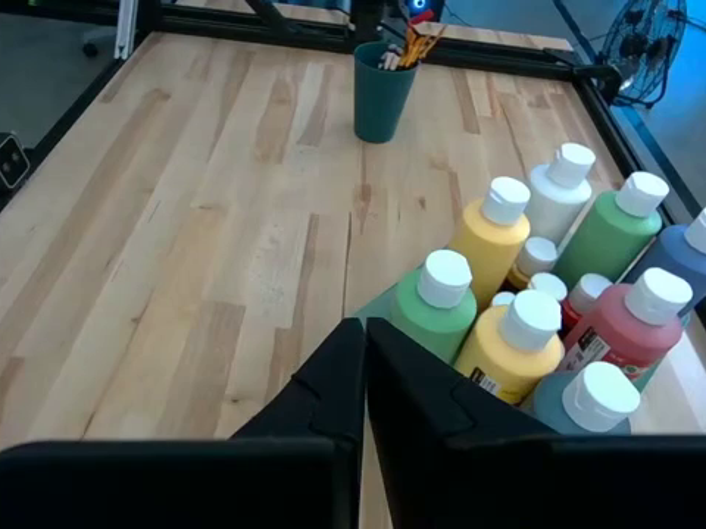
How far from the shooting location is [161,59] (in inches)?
28.29

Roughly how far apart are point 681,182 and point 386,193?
2.203 meters

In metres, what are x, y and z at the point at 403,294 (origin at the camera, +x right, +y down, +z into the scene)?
(0.030, 0.018, 0.286)

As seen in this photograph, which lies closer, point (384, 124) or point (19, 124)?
point (384, 124)

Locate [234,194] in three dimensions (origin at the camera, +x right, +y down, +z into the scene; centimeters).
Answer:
(-13.4, -7.9, 53.3)

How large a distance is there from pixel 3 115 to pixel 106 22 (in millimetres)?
1551

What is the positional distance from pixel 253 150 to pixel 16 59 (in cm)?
238.6

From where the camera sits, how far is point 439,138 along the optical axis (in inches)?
25.99

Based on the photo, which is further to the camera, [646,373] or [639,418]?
[639,418]

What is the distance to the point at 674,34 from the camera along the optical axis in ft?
8.223

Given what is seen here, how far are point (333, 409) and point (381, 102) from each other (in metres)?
0.560

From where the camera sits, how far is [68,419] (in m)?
0.345

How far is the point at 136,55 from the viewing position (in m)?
0.720

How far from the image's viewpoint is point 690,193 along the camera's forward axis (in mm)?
2164

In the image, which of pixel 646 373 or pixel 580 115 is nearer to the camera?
pixel 646 373

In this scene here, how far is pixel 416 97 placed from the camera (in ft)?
2.388

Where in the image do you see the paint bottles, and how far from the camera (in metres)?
[552,315], 0.255 metres

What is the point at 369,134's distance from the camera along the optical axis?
62.1 centimetres
